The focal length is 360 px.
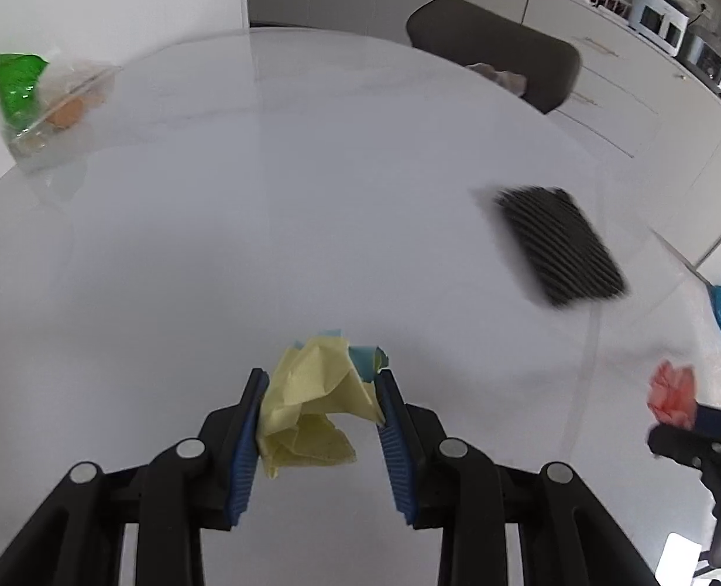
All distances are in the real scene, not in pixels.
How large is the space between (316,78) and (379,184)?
24.4 cm

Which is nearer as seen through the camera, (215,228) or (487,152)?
(215,228)

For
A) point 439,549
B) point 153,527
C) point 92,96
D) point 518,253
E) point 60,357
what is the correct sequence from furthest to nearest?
point 92,96
point 518,253
point 60,357
point 439,549
point 153,527

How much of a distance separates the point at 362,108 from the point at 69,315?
1.247 ft

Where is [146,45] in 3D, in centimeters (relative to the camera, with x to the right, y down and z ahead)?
(-39.8, -49.0, 48.5)

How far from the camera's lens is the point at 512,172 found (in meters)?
0.36

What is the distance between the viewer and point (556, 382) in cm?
23.4

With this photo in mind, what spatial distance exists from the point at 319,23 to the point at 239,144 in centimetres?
199.4

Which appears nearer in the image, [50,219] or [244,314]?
[244,314]

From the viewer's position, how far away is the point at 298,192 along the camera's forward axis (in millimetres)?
303

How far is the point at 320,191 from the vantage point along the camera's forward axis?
1.006 feet

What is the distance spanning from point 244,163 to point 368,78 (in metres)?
0.26

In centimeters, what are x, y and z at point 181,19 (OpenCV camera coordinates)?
(-34.7, -57.2, 51.5)

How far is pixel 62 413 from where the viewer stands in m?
0.17

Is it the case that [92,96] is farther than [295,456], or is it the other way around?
[92,96]

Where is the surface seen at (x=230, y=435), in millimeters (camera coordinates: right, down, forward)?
(-31, 35, 79)

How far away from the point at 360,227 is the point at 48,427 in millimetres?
284

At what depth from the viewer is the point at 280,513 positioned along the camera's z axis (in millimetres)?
170

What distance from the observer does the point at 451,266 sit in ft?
0.91

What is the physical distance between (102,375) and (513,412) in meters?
0.28

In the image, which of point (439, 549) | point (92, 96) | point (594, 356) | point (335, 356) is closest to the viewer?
point (335, 356)

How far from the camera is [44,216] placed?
0.26 m

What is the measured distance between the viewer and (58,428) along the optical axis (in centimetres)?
16.6
